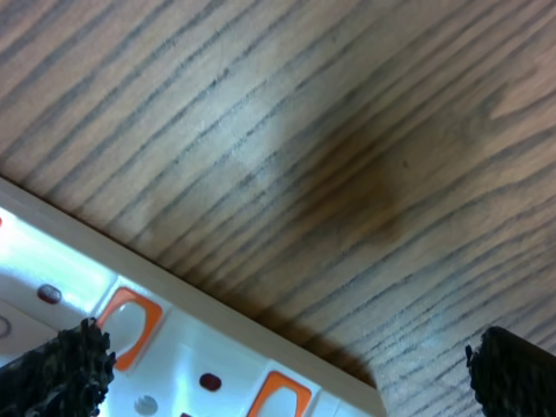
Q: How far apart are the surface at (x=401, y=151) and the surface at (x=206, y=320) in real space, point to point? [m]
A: 0.08 m
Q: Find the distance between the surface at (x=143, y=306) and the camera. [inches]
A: 5 in
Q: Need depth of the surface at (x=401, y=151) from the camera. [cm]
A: 12 cm
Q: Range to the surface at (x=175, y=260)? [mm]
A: 135 mm
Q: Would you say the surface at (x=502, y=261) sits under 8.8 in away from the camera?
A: yes
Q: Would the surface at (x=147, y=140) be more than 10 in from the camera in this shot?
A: no
